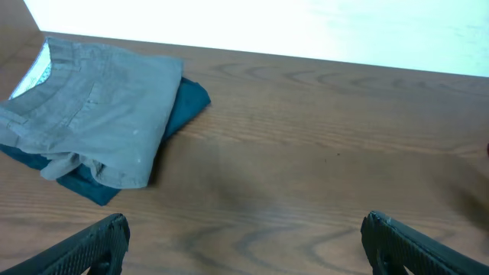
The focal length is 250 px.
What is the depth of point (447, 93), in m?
0.739
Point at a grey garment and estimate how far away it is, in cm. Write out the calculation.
Pixel: (87, 119)
Edges: (11, 99), (164, 128)
Apparent size = √((164 − 11)² + (128 − 99)²) = 156 px
Actual size ≈ 24.6 cm
Distance from the camera = focal length × actual size ÷ apparent size = 250 × 24.6 ÷ 156 = 39.4 cm
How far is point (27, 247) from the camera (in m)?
0.367
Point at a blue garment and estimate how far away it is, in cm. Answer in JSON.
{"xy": [192, 99], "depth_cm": 52.7}
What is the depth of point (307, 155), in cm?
53.4
